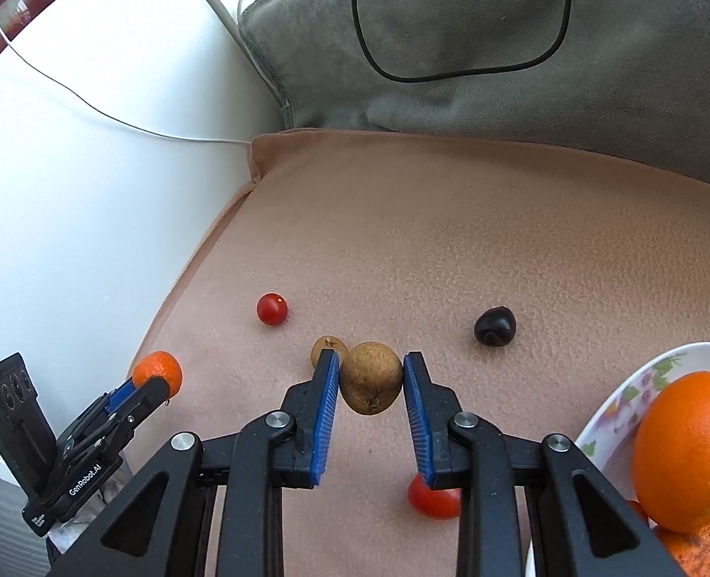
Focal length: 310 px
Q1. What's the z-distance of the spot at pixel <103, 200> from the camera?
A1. 24.1cm

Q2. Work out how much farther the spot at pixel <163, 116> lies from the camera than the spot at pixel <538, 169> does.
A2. 5.4cm

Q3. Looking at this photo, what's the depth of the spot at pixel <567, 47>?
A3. 11.8cm

